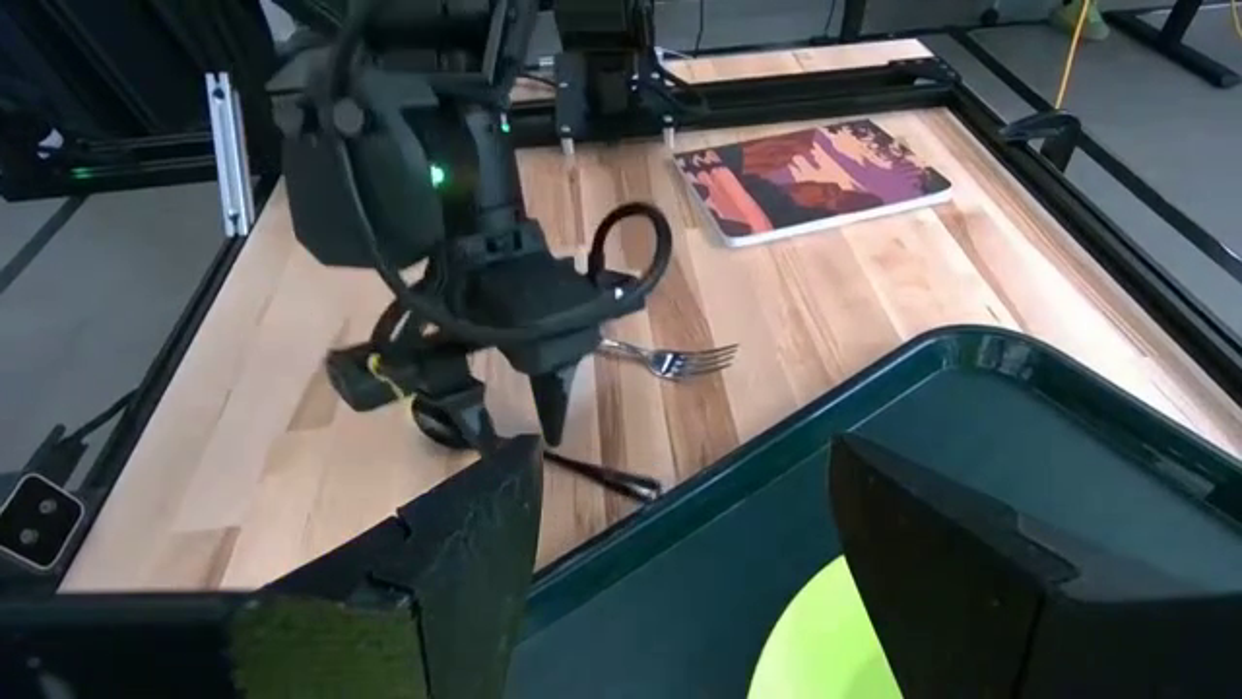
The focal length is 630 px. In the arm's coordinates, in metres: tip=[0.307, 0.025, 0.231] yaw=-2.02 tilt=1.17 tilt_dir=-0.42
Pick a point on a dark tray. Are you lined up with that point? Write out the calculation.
Dark tray: pixel (656, 608)
Where the gripper would land if it went straight down: below the image
Error right in the image ≈ -0.014 m
Error up in the image ≈ 0.081 m
Image right, in the arm's axes = (cos(yaw), sin(yaw)) = (cos(-2.02), sin(-2.02)) = (-0.434, -0.901)
Image up, in the arm's axes = (-sin(yaw), cos(yaw)) = (0.901, -0.434)
Move = error right × image right + error up × image up = -0.014 × (-0.434, -0.901) + 0.081 × (0.901, -0.434) = (0.079, -0.023) m
Target = tip + move = (0.307, 0.025) + (0.079, -0.023) = (0.386, 0.002) m
Distance to move = √(0.079² + (-0.023)²) = 0.082 m
Lined up (within 0.02 m)? 0.082 ≥ 0.02, so no
